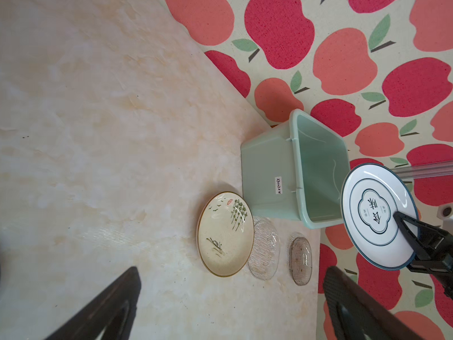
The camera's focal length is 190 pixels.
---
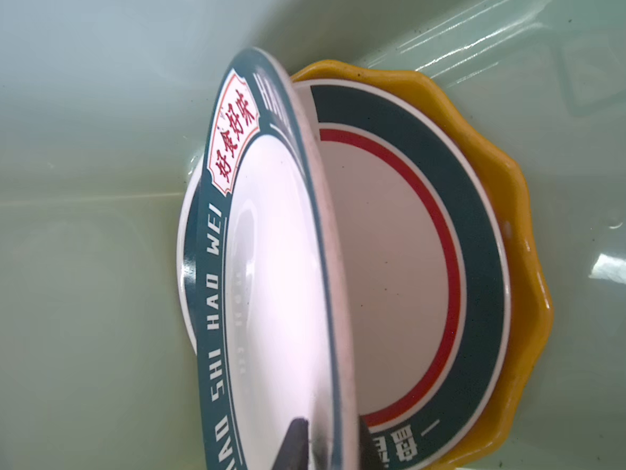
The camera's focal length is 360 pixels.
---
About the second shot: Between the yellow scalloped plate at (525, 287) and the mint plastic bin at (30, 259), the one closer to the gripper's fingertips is the yellow scalloped plate.
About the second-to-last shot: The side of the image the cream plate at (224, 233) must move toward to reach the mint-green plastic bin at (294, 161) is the right.
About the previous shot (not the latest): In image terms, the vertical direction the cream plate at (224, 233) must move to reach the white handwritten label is up.
